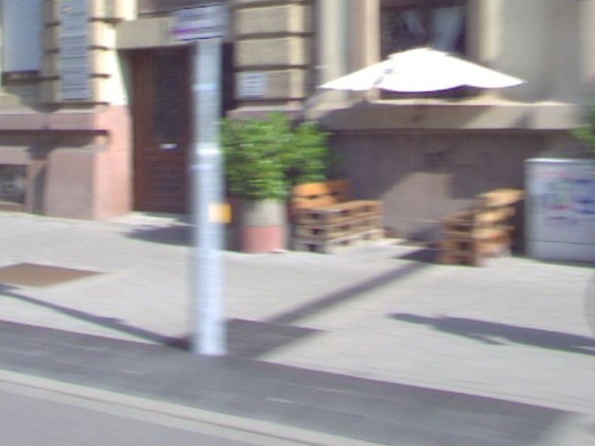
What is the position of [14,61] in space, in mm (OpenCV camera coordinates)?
(-4892, -2672, 15127)

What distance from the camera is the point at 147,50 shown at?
1374 centimetres

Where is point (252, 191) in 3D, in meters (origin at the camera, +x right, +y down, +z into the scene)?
(-0.51, -0.35, 10.14)

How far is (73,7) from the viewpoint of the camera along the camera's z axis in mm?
13542

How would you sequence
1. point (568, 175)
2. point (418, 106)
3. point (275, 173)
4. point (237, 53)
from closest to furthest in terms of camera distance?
point (568, 175) → point (275, 173) → point (418, 106) → point (237, 53)

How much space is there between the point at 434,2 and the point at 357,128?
1772mm

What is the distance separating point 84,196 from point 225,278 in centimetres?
543

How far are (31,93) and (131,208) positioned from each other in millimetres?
2630

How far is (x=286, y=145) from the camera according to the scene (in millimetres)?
10085

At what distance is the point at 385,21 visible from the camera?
11163mm

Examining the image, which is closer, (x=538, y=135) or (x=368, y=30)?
(x=538, y=135)

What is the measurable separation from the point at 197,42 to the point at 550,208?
4881 mm

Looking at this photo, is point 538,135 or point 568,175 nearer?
point 568,175

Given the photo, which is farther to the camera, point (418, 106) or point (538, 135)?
point (418, 106)

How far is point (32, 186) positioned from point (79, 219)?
1.43 m

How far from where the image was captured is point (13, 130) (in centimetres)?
1481

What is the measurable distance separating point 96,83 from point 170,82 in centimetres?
111

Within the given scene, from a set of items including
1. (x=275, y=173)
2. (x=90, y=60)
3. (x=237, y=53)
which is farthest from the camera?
(x=237, y=53)

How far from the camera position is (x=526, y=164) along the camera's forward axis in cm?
1019

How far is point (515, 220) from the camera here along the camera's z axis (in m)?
9.93

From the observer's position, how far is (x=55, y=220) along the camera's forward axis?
44.0 feet

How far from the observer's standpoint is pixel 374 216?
11.0m

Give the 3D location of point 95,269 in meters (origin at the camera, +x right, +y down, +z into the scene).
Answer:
(-2.16, 0.47, 9.60)
